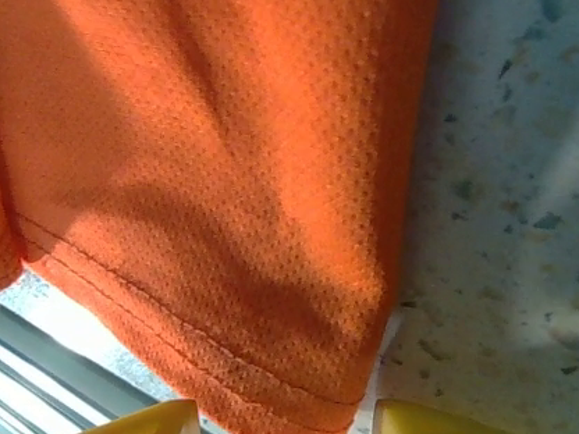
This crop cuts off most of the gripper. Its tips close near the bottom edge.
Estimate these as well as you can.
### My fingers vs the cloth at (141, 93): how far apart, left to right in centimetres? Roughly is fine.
2 centimetres to the left

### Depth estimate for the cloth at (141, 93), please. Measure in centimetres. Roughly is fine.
9 centimetres

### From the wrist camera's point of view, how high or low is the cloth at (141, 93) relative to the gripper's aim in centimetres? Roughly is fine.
5 centimetres up

